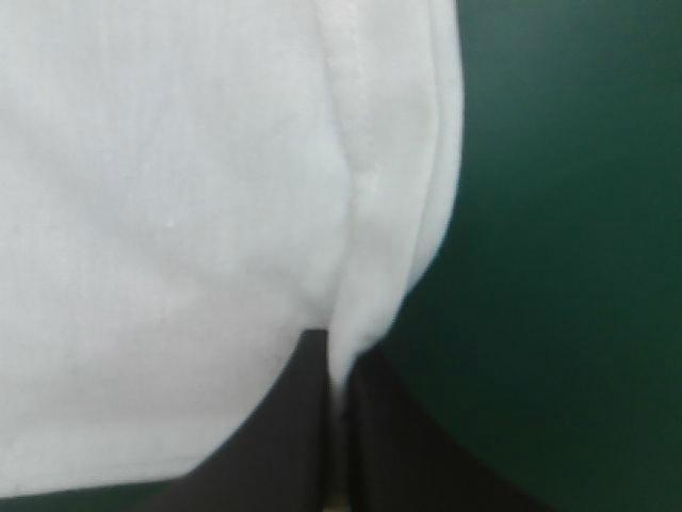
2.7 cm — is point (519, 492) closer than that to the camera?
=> no
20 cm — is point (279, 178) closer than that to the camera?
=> yes
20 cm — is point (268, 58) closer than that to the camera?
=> yes
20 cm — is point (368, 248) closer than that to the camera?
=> yes
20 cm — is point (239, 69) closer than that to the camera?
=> yes
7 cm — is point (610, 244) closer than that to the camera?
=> no
